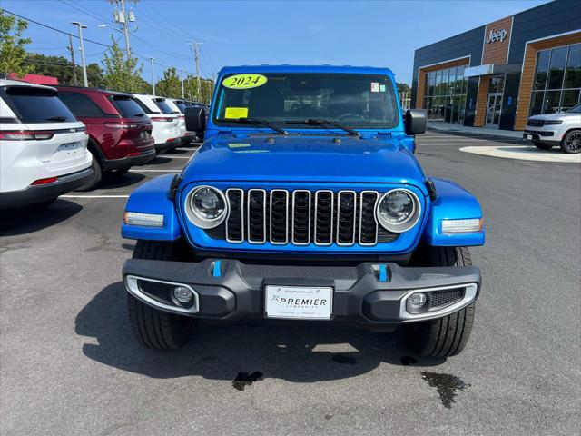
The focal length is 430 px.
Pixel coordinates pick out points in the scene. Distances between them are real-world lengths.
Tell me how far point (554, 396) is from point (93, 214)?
626cm

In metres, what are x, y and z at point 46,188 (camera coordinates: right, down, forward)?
(-3.04, -0.37, 5.34)

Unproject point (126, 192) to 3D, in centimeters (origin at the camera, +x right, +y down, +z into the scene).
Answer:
(-315, -50, 823)

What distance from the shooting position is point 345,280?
219cm

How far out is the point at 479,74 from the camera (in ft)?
96.5

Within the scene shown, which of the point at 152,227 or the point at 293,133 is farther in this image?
the point at 293,133

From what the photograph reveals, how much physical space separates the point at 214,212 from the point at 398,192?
103 centimetres

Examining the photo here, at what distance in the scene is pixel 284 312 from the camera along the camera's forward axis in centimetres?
221

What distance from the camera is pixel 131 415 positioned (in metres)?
2.35

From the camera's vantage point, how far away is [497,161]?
44.5 feet

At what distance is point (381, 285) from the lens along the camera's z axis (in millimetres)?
2160

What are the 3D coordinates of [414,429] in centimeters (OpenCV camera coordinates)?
(66, 112, 227)

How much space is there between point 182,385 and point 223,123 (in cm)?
207

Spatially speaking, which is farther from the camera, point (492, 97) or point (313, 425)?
point (492, 97)

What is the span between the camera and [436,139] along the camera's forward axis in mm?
22578

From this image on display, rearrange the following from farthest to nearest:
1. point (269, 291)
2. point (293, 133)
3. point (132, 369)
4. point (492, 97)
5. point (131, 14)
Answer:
point (131, 14), point (492, 97), point (293, 133), point (132, 369), point (269, 291)

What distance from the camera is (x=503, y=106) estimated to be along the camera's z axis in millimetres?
28547

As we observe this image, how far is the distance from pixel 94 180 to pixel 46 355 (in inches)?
207

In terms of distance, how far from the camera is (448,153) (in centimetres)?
1611

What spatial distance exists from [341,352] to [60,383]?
5.92 feet

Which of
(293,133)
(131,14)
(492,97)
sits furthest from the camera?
(131,14)

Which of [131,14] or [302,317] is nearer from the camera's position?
[302,317]

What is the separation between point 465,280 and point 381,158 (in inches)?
33.1
